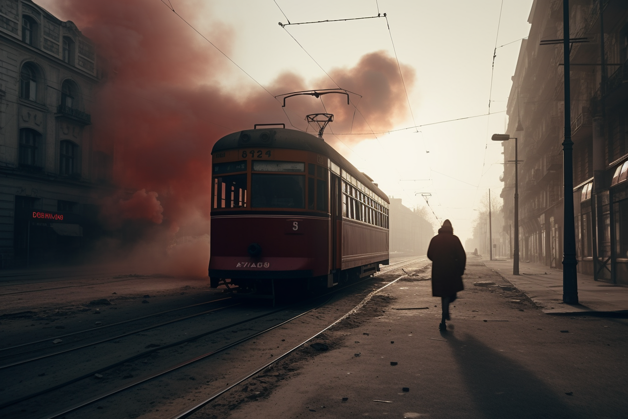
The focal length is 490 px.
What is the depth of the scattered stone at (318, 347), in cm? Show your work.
Endpoints: (310, 346), (328, 347)
Actual size ≈ 23.9 cm
Size in pixels = √((328 − 310)² + (347 − 346)²) = 18 px
Distance = focal length × actual size ÷ size in pixels = 490 × 23.9 ÷ 18 = 650.6 cm
